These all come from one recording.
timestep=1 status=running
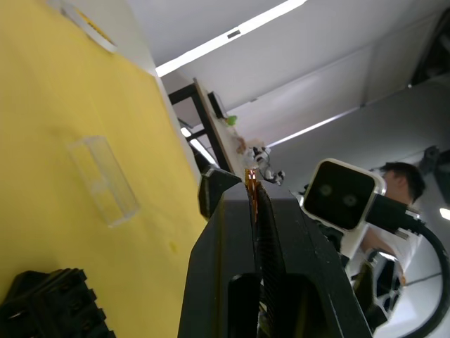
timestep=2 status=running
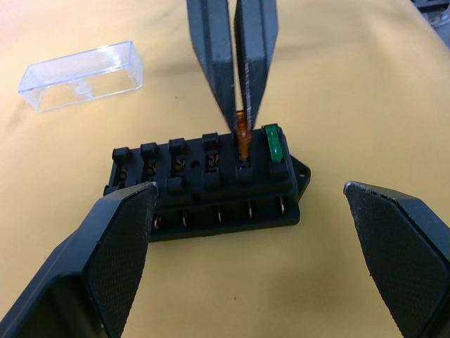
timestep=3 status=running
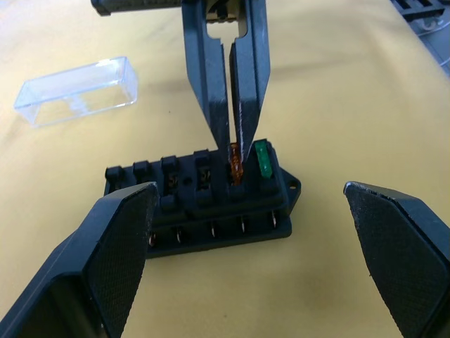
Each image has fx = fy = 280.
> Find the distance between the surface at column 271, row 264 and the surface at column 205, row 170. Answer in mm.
55 mm
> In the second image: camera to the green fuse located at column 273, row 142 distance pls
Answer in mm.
127 mm
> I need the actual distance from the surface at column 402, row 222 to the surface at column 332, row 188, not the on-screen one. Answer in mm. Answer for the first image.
51 mm
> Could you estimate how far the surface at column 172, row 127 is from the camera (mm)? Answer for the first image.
664 mm
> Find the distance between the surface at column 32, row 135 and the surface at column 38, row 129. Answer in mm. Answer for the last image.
7 mm
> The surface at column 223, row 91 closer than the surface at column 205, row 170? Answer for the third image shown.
yep
